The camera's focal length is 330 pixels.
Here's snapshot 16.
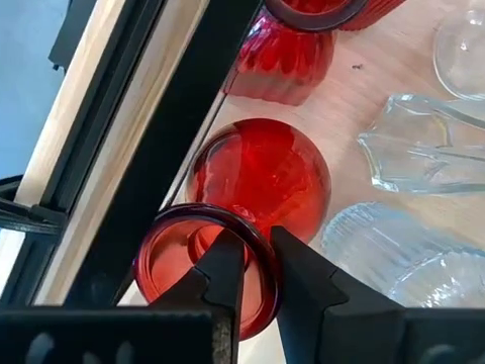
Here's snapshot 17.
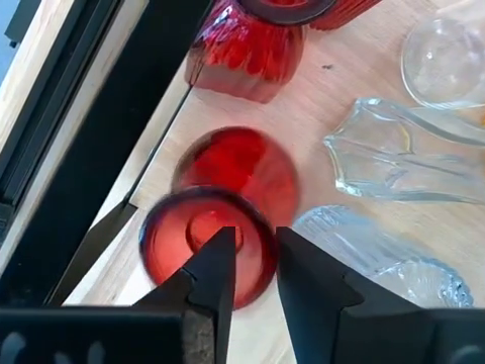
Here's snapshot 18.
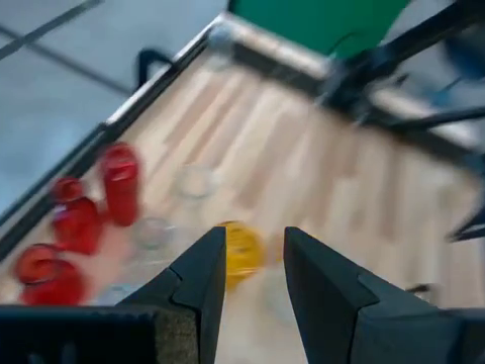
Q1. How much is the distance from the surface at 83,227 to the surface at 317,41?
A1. The distance is about 55.0 inches.

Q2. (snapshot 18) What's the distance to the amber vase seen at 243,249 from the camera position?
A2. 14.7 inches, roughly.

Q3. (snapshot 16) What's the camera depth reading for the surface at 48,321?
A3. 1.3 inches from the camera.

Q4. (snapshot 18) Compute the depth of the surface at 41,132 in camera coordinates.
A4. About 61.9 inches from the camera.

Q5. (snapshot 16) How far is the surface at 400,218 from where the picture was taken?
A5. The camera is 8.5 inches from the surface at 400,218.

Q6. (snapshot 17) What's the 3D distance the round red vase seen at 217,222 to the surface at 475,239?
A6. My estimate is 8.5 inches.

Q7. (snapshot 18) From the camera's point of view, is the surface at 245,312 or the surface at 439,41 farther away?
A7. I think the surface at 439,41.

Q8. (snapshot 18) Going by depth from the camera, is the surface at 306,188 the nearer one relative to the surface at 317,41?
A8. Yes

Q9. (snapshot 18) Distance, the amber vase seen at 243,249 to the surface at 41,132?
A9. roughly 62.7 inches

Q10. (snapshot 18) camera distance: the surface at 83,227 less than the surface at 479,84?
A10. Yes

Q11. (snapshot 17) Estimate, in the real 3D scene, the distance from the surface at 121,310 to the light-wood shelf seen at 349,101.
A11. Roughly 7.8 inches in a straight line.

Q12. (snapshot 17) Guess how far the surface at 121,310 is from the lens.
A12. That's 1.3 inches.

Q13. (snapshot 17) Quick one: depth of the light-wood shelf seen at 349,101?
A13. 8.1 inches from the camera.

